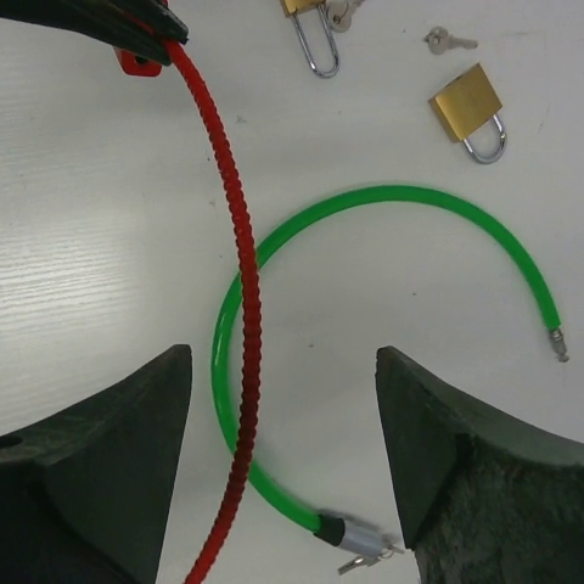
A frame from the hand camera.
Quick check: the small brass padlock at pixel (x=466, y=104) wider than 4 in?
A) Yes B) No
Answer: B)
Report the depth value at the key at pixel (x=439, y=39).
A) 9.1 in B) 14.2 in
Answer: B)
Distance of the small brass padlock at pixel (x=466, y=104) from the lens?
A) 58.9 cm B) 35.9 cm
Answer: B)
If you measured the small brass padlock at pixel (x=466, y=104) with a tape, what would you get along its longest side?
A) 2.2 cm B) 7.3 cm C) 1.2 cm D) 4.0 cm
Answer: B)
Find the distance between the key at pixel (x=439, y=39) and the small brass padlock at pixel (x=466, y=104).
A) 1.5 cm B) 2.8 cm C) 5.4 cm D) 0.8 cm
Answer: C)
